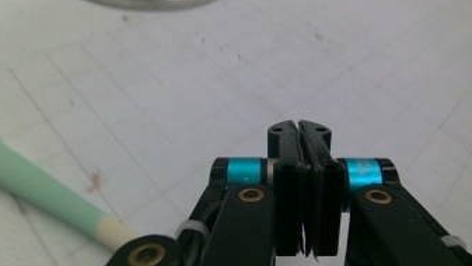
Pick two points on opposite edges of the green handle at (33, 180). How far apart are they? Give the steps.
Actual span ≈ 1.3 cm
Edges: (23, 198), (40, 169)
Span in pixels = √((40 − 23)² + (198 − 169)²) = 34 px
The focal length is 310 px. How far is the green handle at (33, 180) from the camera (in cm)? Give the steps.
Depth = focal length × actual span ÷ span in pixels = 310 × 1.3 ÷ 34 = 11.9 cm
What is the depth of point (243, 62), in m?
0.21
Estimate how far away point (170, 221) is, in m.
0.13
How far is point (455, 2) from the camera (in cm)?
34.9
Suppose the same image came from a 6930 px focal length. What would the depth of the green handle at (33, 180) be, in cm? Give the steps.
Depth = focal length × actual span ÷ span in pixels = 6930 × 1.3 ÷ 34 = 265.0 cm
